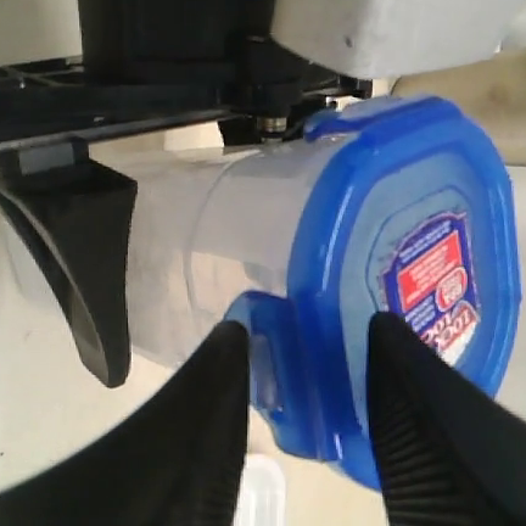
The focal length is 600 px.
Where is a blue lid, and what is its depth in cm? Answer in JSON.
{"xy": [382, 192], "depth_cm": 12.1}
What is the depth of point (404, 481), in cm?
8.8
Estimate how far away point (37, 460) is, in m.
0.242
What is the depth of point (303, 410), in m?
0.115
